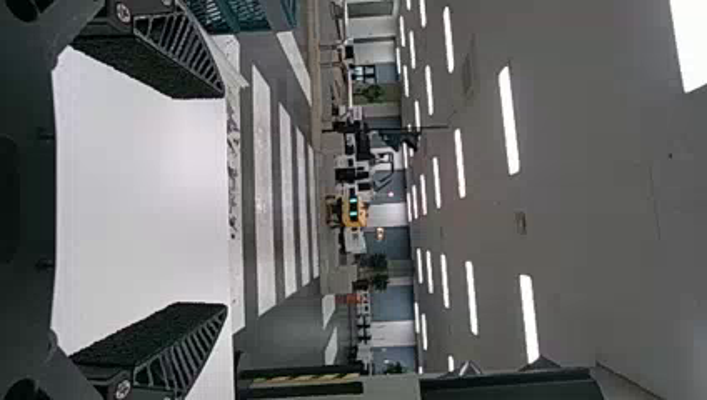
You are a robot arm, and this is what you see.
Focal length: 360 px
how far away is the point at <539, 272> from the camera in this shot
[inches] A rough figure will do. about 146 in
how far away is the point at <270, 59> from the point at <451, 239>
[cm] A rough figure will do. about 528 cm
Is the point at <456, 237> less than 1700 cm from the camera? yes
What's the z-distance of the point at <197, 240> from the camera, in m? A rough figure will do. about 0.54 m
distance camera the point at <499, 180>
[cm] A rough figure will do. about 472 cm
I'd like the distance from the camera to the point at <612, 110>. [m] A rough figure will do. about 2.49 m
